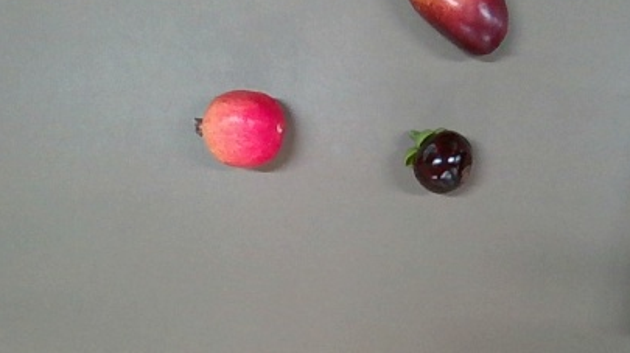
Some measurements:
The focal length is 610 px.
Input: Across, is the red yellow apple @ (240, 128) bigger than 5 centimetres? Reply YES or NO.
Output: YES
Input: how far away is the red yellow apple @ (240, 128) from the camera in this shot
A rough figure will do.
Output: 57 centimetres
